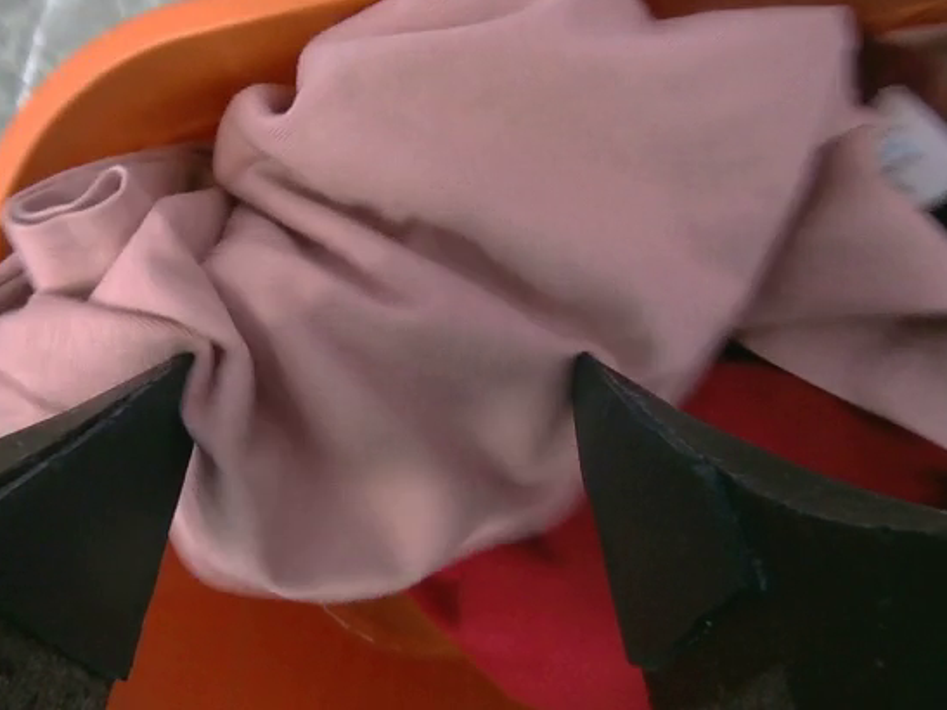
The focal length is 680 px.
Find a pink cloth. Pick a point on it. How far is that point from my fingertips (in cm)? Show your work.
Where the fingertips would meet: at (381, 376), depth ≈ 14.9 cm
Pink cloth: at (509, 174), depth ≈ 14.0 cm
Forward = object depth - fingertip depth = 14.0 - 14.9 = -0.9 cm
Right of the fingertips ≈ 2.7 cm
Down from the fingertips ≈ -4.3 cm
Distance = sqrt(forward^2 + right^2 + down^2) = sqrt((-0.9)^2 + 2.7^2 + (-4.3)^2) = 5.2 cm
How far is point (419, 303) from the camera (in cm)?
13.8
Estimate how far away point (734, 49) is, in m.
0.14
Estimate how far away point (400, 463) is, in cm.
14.4
